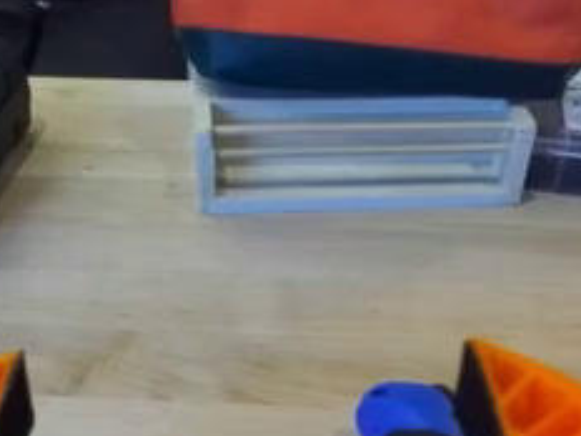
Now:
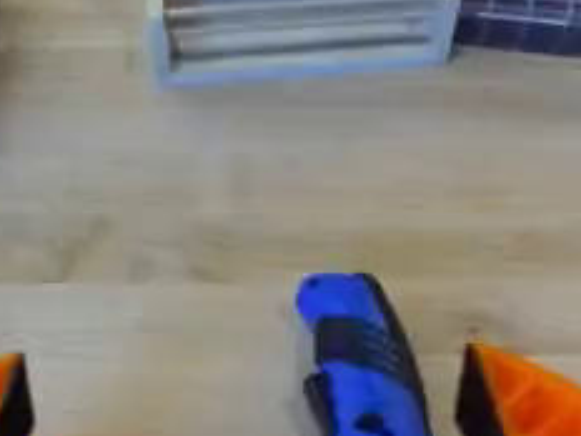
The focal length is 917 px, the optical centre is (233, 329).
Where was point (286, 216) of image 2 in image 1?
[342, 340]
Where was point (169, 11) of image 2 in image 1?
[216, 128]
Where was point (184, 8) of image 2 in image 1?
[232, 126]
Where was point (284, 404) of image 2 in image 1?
out of view
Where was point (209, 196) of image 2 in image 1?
[251, 316]
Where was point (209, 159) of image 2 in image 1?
[253, 281]
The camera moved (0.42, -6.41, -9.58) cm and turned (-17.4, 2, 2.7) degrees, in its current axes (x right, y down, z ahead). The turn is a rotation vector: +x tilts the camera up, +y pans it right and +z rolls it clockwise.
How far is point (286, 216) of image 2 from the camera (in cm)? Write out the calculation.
In image 1: (342, 340)
Lens distortion: small
Without the rotation = (342, 340) rotated by (17.4, -2, -2.7) degrees = (307, 49)
Parallax in y = 49 − 216 = -167 px
Pixels from centre = 49 − 329 = -280 px
Depth = (focal length × move down − pixels from centre × move ahead) ÷ parallax = (917 × (-6.41) − (-280) × (-9.58)) ÷ (-167) = (-5877.97 − 2682.4) ÷ (-167) = -8560.37 ÷ (-167) = 51.3 cm
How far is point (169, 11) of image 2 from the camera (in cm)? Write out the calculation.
In image 1: (216, 128)
Lens distortion: small
Without the rotation = (216, 128) rotated by (17.4, -2, -2.7) degrees = (162, -194)
Parallax in y = -194 − 11 = -205 px
Pixels from centre = -194 − 329 = -523 px
Depth = (focal length × move down − pixels from centre × move ahead) ÷ parallax = (917 × (-6.41) − (-523) × (-9.58)) ÷ (-205) = (-5877.97 − 5010.34) ÷ (-205) = -10888.31 ÷ (-205) = 53.1 cm
